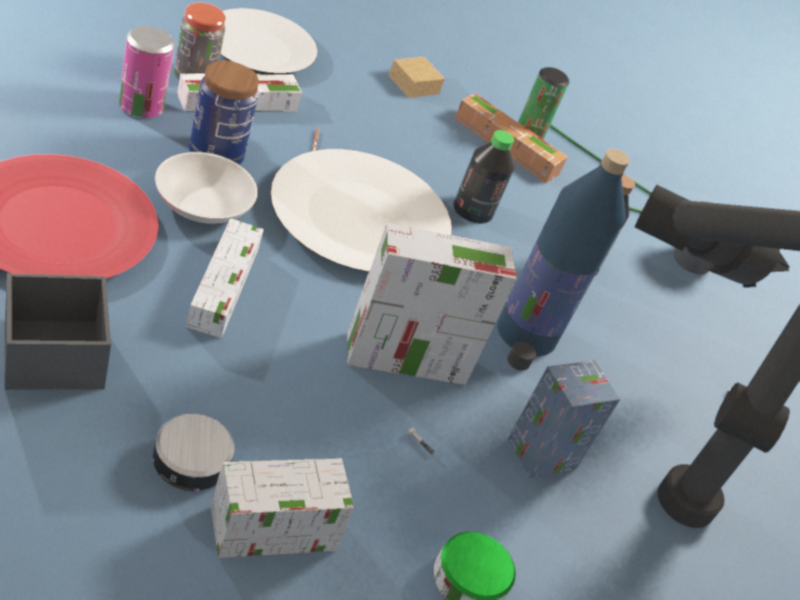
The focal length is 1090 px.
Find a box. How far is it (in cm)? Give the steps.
Location: (429, 304)
Endpoints: (362, 292), (496, 319)
Span in pixels = sqrt((496 - 362)^2 + (319 - 292)^2) = 137 px
Physical span: about 16.5 cm
Distance = focal length * physical span / span in pixels = 1090 * 16.5 / 137 = 131.3 cm
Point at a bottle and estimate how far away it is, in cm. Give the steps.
Location: (485, 179)
Endpoints: (469, 221), (505, 132)
Span in pixels = sqrt((505 - 469)^2 + (221 - 132)^2) = 96 px
Physical span: about 14.8 cm
Distance = focal length * physical span / span in pixels = 1090 * 14.8 / 96 = 168.0 cm
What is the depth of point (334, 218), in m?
1.565
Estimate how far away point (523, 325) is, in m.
1.451
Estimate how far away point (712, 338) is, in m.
1.618
